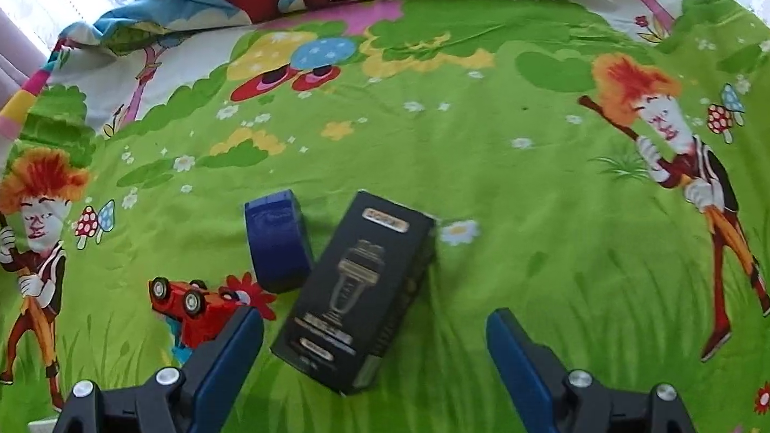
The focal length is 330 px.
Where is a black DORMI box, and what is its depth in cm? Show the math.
Location: (342, 325)
Edges: (314, 379), (401, 206)
Size in the image = √((401 − 314)² + (379 − 206)²) = 194 px
Physical size ≈ 8.0 cm
Distance = focal length × physical size / size in the image = 330 × 8.0 / 194 = 13.6 cm
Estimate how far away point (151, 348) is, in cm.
16.9
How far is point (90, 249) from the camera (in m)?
0.211
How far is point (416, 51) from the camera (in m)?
0.239
